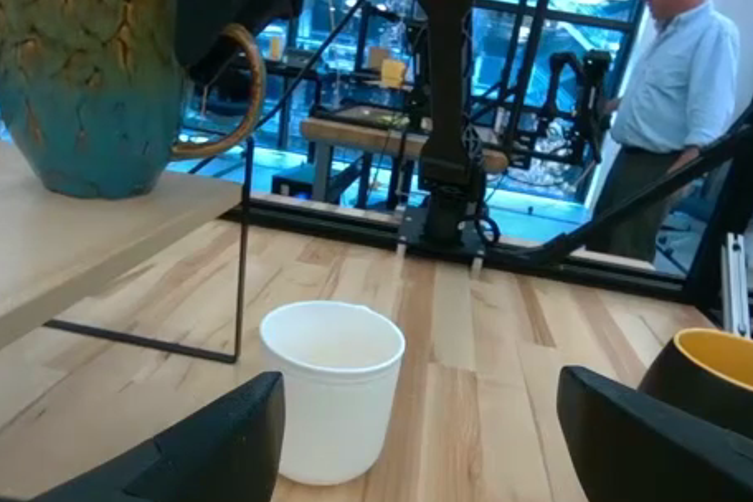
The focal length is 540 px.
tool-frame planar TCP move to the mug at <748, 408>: 0.205 m right, then 0.106 m down.
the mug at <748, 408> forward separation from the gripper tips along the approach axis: 0.166 m.
